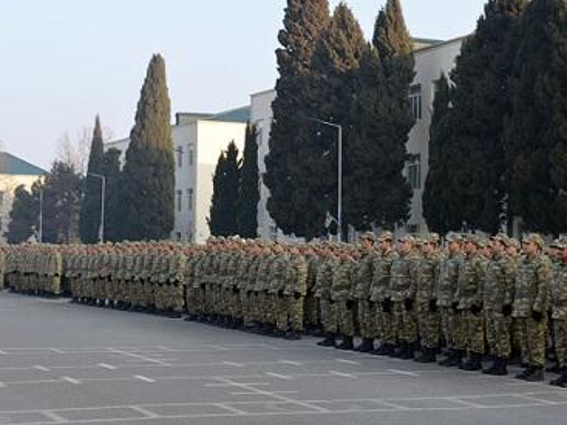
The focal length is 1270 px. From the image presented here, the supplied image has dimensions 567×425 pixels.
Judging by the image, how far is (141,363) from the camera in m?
17.3

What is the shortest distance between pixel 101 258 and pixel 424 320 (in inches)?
712

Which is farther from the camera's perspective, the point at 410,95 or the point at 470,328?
the point at 410,95

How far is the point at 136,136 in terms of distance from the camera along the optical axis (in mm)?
73729

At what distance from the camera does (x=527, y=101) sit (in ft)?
120

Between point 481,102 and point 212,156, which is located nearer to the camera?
point 481,102

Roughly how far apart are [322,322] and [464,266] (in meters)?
4.68

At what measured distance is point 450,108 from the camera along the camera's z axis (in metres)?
41.1

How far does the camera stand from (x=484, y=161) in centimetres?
3942

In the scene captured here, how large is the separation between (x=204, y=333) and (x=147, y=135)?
50.6 m

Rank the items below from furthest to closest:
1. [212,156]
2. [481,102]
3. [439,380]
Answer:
[212,156] → [481,102] → [439,380]

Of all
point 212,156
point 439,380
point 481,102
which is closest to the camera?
point 439,380

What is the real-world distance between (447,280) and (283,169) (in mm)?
35615

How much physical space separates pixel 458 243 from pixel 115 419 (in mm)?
7712

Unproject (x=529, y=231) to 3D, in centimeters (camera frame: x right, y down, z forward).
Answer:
(721, 54, 3711)

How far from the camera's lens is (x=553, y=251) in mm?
16077

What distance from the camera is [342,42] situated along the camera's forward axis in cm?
5108

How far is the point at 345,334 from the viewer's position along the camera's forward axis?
20.5 meters

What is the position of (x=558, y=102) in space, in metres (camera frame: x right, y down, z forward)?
(7.59, -3.03, 34.85)

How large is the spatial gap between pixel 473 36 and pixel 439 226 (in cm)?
633

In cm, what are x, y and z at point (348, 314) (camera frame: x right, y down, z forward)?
(105, 164, 2044)

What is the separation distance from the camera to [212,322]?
1052 inches

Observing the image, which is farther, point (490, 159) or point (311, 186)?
point (311, 186)
